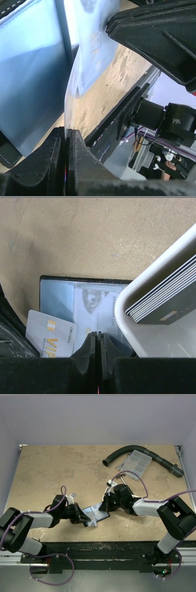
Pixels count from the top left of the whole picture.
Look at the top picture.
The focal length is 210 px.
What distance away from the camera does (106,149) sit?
0.43 m

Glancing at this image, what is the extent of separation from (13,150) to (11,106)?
0.04 meters

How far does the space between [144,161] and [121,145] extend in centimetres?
100.1

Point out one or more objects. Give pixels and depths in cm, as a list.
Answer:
- card holder (9,91): 10.7 cm

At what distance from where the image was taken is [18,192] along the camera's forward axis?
39 mm

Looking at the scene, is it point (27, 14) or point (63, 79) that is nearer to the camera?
point (27, 14)

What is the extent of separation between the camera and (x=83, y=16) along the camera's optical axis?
0.425 feet

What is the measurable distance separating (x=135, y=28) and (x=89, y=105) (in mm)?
126

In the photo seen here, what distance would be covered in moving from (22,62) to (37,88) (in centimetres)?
2.4

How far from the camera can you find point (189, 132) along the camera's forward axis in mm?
457

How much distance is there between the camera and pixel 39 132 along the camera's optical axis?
0.504ft

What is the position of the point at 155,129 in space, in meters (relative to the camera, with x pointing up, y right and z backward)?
(-0.075, 0.134, -0.518)

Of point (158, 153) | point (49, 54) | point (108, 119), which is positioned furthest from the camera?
point (158, 153)

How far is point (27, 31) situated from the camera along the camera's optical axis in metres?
0.10

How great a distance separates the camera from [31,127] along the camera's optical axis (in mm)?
140

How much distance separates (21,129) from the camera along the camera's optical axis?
5.14 inches

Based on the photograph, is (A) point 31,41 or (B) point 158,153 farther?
(B) point 158,153

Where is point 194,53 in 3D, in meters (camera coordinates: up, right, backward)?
(0.034, 0.072, -0.167)
